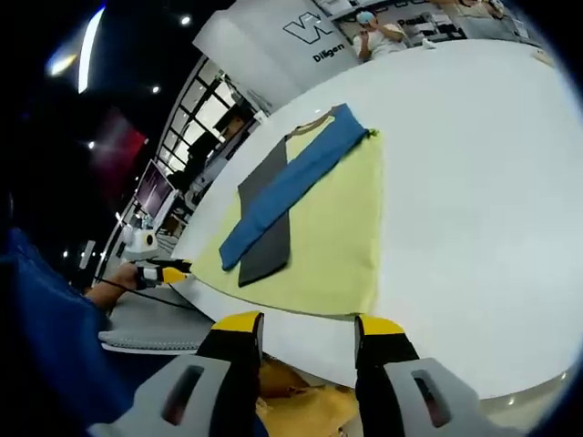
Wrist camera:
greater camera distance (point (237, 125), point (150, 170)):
point (237, 125)
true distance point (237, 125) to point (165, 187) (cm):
202.0
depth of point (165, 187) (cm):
81.0
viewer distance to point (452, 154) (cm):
14.6
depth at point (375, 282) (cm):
13.4
